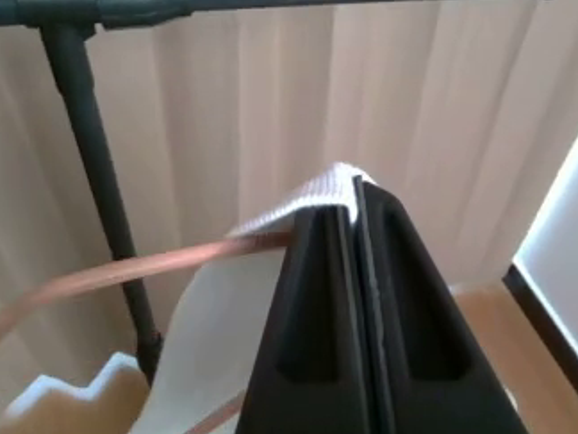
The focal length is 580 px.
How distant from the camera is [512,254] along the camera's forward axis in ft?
5.207

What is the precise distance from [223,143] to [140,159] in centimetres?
15.0

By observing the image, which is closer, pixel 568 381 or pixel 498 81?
pixel 498 81

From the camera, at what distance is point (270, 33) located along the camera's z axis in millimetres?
920

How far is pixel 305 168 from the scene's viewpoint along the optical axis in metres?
1.142

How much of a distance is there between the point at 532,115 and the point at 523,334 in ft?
2.113

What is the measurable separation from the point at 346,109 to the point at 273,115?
5.32 inches

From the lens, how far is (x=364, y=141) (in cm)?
113.5

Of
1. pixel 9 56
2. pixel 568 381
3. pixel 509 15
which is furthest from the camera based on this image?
pixel 568 381

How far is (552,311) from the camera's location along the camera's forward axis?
1.488 m

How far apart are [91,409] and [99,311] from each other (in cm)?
26.8

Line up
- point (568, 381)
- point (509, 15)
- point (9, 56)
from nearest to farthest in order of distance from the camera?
point (9, 56) < point (509, 15) < point (568, 381)

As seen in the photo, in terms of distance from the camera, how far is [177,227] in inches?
47.96

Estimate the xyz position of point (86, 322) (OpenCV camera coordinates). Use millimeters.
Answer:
(-452, 236, 1313)

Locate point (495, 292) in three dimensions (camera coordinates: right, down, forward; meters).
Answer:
(0.592, 0.216, 1.658)

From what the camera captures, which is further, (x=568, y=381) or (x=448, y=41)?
(x=568, y=381)

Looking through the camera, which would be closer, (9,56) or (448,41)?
(9,56)

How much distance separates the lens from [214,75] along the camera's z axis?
94.2 centimetres

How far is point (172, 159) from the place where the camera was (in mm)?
1088

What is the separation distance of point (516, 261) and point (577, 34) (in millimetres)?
710

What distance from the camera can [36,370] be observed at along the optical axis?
54.37 inches

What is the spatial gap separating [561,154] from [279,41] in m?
0.765

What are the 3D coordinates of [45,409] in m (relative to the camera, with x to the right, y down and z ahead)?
(-0.587, 0.466, 1.413)
